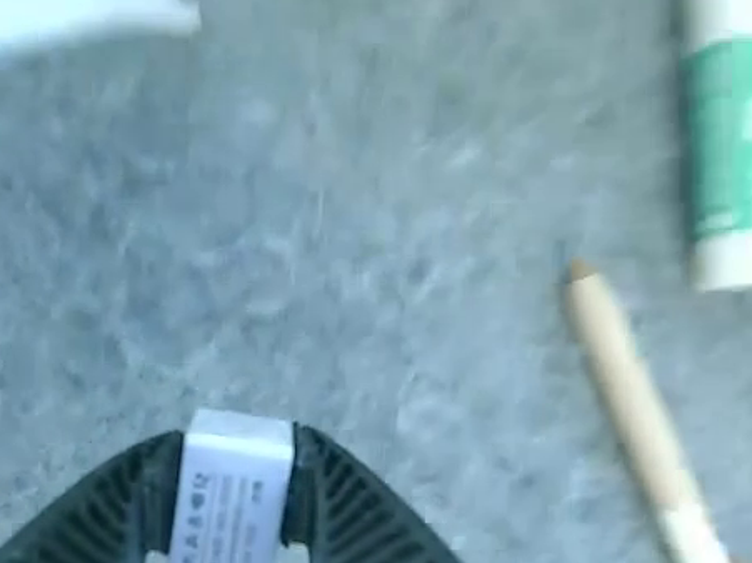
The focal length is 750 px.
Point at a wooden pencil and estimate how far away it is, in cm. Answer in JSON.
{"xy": [652, 453], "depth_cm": 19.6}
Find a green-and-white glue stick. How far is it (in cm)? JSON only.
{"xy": [732, 145], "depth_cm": 19.6}
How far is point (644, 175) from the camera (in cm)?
20.5
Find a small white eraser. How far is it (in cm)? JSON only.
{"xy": [220, 535], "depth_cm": 11.6}
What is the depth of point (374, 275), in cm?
20.6
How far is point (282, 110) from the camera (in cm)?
20.9
